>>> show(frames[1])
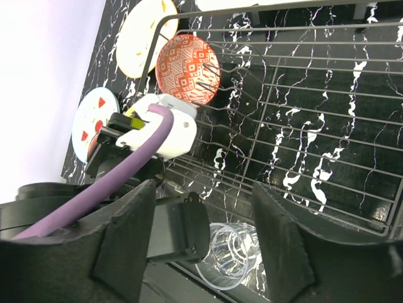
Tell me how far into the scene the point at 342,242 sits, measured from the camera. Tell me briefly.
Roughly 5.7 cm.

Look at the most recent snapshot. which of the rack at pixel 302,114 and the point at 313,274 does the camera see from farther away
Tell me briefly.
I think the rack at pixel 302,114.

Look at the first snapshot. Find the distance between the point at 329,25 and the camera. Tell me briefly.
Looks like 36.9 cm.

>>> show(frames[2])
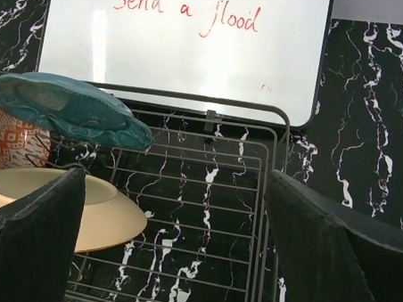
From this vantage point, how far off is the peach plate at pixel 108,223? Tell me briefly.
I'd say 31.8 cm.

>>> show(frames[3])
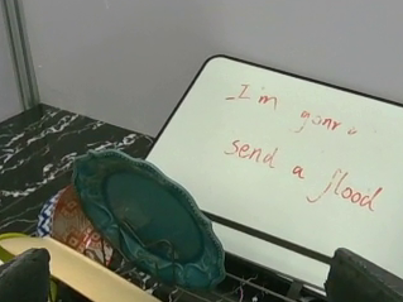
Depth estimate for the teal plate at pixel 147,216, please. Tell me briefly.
Roughly 55.7 cm.

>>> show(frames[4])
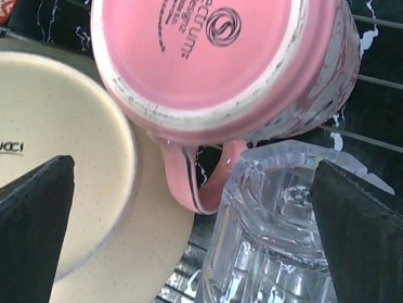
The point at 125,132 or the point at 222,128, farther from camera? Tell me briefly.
The point at 125,132 sits farther back.

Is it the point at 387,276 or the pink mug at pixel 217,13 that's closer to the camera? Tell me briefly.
Closer: the point at 387,276

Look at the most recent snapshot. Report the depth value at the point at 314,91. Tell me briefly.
14.0 cm.

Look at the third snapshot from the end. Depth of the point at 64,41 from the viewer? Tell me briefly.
50.5 cm.

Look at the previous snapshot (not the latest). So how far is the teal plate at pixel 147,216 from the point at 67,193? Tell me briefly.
Approximately 9.5 cm.

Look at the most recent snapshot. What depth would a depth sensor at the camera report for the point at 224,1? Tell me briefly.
Maybe 12.8 cm.

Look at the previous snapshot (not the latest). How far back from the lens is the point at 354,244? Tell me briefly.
59.6 cm or so.

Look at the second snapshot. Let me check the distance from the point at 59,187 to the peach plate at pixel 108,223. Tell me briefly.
My estimate is 21.1 cm.

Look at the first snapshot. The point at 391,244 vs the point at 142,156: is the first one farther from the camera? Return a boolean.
False

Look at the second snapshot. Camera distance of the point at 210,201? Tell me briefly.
It's roughly 46.9 cm from the lens.

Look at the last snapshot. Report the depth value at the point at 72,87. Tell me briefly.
22.9 cm or so.

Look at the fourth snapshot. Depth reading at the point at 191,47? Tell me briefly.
The point at 191,47 sits about 13.3 cm away.

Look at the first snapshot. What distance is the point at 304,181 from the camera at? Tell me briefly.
It's about 36.0 cm away.

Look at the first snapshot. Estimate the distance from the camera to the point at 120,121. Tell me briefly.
Its depth is about 25.7 cm.

